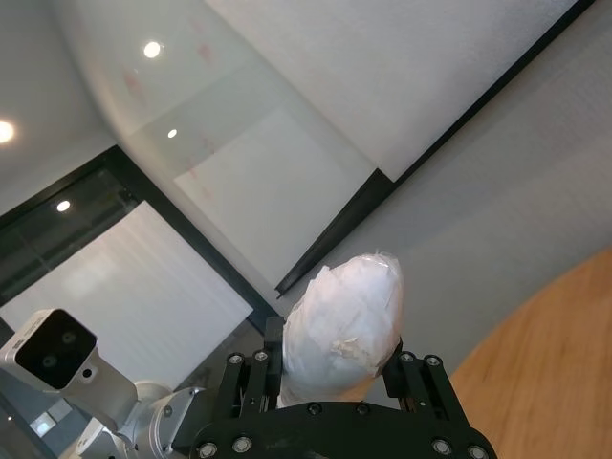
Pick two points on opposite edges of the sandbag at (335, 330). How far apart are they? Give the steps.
Actual span ≈ 4.6 cm
Opposite edges: (283, 327), (401, 334)
Span in the image = √((401 − 283)² + (334 − 327)²) = 118 px
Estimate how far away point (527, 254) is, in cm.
63.3
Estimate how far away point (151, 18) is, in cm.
99.3
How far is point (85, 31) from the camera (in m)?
1.42
